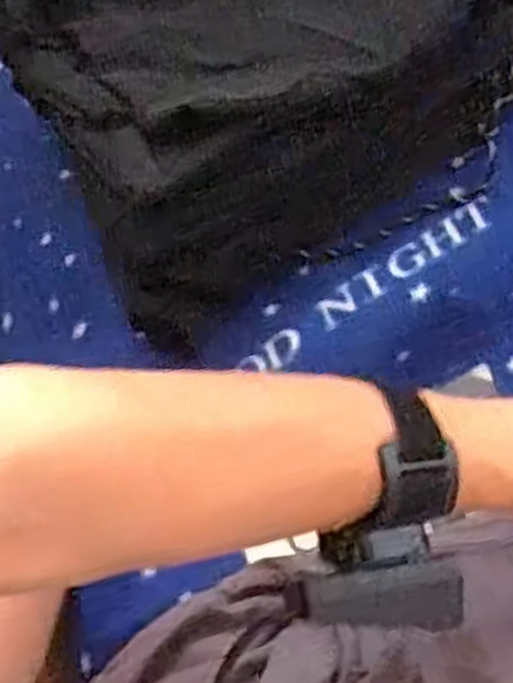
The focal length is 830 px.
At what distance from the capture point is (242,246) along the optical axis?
523 millimetres

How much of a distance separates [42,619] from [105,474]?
279 mm

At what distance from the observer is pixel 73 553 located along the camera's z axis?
0.279 metres

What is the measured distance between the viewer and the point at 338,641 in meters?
0.441

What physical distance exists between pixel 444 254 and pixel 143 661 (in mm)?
304

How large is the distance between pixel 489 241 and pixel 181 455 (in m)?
0.316

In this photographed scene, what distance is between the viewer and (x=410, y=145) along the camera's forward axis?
52.3cm

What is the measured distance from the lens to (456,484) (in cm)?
34.1

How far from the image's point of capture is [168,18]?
0.541 m

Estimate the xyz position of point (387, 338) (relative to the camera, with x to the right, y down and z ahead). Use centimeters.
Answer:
(8.3, -0.3, 52.6)

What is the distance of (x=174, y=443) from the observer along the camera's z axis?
11.01 inches

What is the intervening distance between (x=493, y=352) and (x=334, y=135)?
0.171 m

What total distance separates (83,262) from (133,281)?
8.9cm

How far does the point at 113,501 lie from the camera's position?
0.276m

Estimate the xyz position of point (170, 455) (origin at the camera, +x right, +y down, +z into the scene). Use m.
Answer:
(-0.029, 0.038, 0.280)

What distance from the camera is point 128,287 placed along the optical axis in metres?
0.526

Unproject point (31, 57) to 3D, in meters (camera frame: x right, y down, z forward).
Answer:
(-0.156, -0.197, 0.558)

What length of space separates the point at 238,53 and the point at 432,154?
0.143 metres
